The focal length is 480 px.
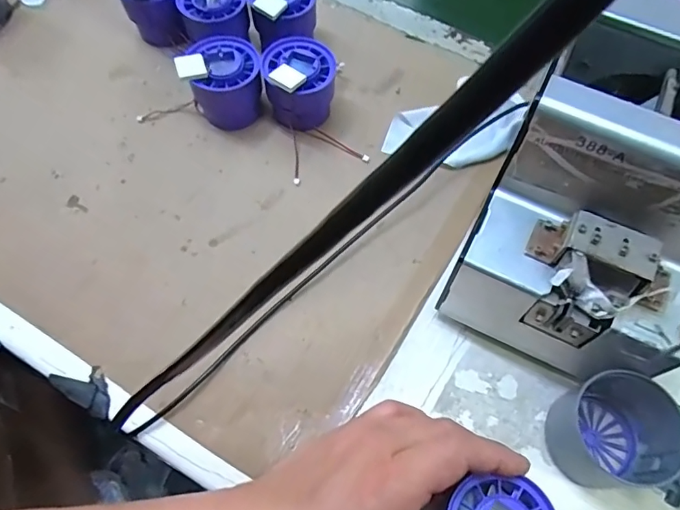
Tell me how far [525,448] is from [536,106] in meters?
0.202

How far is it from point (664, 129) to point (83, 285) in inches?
14.01

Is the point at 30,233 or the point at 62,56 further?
the point at 62,56

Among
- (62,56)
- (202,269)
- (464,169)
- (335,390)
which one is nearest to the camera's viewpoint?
(335,390)

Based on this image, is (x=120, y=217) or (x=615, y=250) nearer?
(x=615, y=250)

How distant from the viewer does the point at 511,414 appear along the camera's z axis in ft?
0.992

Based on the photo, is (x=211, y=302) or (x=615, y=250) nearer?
(x=615, y=250)

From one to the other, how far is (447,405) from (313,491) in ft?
0.366

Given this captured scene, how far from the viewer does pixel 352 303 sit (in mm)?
332

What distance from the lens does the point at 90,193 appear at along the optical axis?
37.5 centimetres

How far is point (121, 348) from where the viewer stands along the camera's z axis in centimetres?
31.9

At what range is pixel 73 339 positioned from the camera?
0.323 m

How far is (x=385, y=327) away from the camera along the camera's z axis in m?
0.326

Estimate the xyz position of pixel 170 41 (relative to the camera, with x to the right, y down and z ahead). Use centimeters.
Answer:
(-15.0, -19.0, 44.4)

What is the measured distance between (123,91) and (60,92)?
0.056 m

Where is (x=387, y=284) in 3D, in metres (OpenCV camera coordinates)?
(0.033, 0.021, 0.340)

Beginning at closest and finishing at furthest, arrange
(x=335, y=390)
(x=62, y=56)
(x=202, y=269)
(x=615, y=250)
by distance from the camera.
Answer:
(x=615, y=250)
(x=335, y=390)
(x=202, y=269)
(x=62, y=56)

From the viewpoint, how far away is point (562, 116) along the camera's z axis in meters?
0.228

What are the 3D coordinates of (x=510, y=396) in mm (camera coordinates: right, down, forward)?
(110, 92, 307)

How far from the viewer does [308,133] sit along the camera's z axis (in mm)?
399

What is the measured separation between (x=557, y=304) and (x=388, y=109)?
23.3cm

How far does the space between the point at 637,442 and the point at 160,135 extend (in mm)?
408

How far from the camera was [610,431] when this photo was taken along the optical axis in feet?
0.977
